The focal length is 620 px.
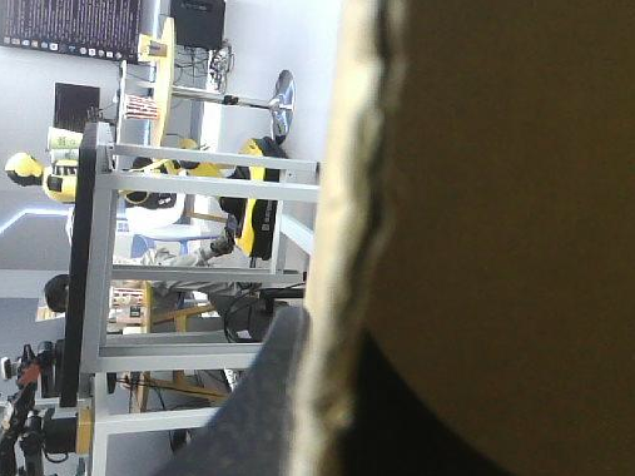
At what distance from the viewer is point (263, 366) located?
0.309 feet

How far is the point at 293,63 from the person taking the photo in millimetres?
3170

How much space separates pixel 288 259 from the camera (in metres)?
2.999

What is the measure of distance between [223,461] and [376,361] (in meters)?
0.031

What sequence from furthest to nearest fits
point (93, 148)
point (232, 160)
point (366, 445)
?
point (232, 160)
point (93, 148)
point (366, 445)

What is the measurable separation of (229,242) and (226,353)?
4.457 feet

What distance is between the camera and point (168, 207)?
3.875 m

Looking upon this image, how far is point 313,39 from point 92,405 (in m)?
1.880

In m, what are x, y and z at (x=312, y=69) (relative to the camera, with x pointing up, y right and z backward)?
(0.813, -0.024, -2.930)

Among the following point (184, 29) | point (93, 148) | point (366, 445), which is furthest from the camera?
point (184, 29)

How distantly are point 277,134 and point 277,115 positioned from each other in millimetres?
103

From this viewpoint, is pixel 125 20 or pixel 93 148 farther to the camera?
pixel 125 20

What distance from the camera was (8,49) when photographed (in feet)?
14.555

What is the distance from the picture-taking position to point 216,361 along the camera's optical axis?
2054 millimetres

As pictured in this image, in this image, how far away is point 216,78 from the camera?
14.591 feet

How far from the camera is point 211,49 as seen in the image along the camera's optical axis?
456.9 centimetres

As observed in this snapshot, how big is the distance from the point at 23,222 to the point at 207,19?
6.895 ft

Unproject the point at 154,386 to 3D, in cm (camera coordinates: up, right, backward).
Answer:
(-73.5, -81.1, -316.2)

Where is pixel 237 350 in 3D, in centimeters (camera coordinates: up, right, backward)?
(-36.9, -26.5, -208.4)

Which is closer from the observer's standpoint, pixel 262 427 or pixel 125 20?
pixel 262 427

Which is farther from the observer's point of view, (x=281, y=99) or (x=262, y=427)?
(x=281, y=99)

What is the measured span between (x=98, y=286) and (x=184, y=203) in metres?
2.075

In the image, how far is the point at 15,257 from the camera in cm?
483.6
